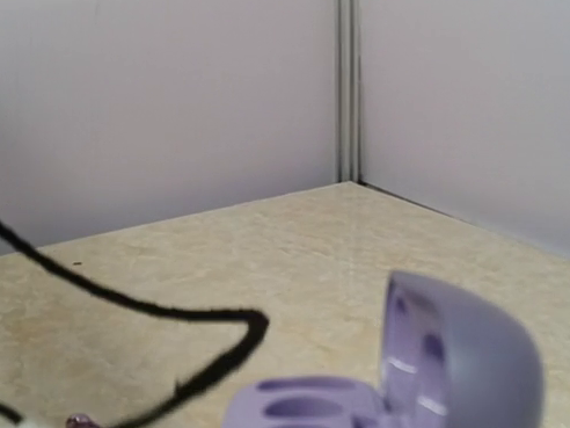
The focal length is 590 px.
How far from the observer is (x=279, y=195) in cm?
100.3

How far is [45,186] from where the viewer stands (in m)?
0.78

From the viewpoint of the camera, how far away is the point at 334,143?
1036 millimetres

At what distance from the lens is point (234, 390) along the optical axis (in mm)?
444

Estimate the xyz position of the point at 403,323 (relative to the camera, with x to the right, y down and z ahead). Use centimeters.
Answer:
(2.1, 1.9, 10.3)

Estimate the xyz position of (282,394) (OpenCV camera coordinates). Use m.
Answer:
(-0.001, 0.031, 0.100)

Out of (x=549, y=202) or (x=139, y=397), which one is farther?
(x=549, y=202)

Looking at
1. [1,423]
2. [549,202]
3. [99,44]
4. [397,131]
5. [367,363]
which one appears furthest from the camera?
[397,131]

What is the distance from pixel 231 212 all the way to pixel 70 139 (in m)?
0.25

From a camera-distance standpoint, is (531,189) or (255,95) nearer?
(531,189)

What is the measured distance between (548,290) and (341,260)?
23.3 cm

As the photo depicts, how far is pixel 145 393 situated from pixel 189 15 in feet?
1.90

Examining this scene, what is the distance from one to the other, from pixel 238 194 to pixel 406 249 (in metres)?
0.34

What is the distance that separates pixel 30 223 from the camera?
2.563ft

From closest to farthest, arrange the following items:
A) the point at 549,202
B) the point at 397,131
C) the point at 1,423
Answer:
the point at 1,423 < the point at 549,202 < the point at 397,131

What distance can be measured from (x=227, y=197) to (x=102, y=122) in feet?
0.79

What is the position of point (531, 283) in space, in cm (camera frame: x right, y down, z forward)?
(26.2, 7.4, 59.9)

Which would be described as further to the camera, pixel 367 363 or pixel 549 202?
pixel 549 202

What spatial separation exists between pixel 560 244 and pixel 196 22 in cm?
59.0

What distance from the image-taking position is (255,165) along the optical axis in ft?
3.15

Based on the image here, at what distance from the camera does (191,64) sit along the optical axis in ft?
2.80

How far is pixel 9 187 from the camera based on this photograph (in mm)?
754

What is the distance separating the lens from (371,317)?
0.55m
